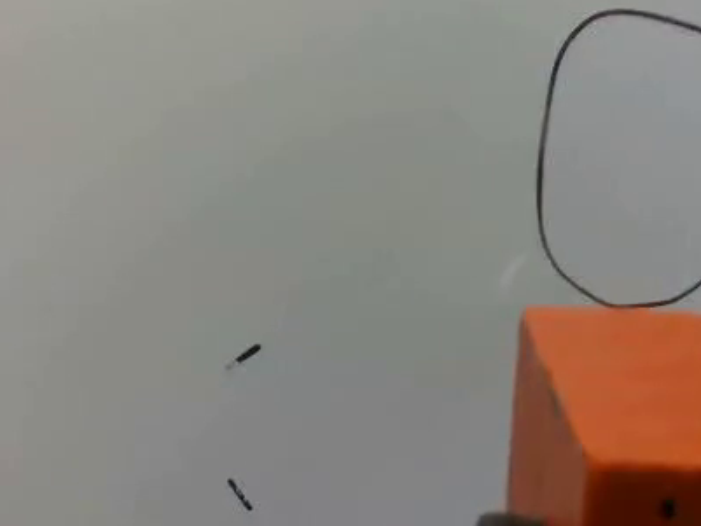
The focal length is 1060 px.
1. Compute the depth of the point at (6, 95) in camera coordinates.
Approx. 368 mm
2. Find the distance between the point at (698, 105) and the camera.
Approx. 386 mm
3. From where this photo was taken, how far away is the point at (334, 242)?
Approx. 368 mm
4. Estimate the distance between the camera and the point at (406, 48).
Approx. 381 mm
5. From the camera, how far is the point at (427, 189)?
Approx. 373 mm
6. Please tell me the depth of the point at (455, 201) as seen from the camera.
Approx. 373 mm
